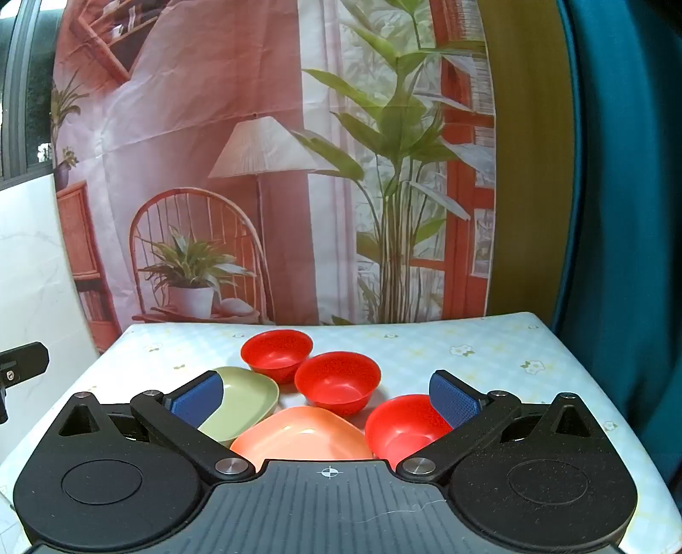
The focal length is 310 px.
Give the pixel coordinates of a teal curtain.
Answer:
[617,213]

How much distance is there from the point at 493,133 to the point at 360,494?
681 mm

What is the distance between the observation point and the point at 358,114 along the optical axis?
0.555m

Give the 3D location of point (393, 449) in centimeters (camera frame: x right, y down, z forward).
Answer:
(7.9, 18.0, 34.5)

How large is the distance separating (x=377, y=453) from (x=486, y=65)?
71.1 cm

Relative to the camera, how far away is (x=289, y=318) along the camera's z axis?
0.772 metres

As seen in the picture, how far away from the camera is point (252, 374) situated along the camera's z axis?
1.549 feet

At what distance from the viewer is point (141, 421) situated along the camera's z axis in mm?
72

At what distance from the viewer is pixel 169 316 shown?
819 millimetres

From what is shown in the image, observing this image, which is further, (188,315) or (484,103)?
(188,315)

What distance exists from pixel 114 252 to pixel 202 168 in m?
0.390

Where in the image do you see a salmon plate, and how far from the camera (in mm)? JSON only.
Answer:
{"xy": [303, 439], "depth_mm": 377}

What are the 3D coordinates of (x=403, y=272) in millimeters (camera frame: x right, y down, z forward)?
(165, -56, 671)

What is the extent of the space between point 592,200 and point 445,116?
0.343 m

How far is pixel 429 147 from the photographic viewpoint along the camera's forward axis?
0.558 meters

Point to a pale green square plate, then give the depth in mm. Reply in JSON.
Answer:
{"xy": [245, 399], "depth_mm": 455}

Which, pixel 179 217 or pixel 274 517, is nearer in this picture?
pixel 274 517

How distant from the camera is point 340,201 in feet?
2.085

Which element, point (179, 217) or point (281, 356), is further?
point (179, 217)

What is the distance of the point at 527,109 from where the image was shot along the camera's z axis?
503 millimetres

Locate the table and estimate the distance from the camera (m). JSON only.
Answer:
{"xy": [489, 341], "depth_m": 0.547}
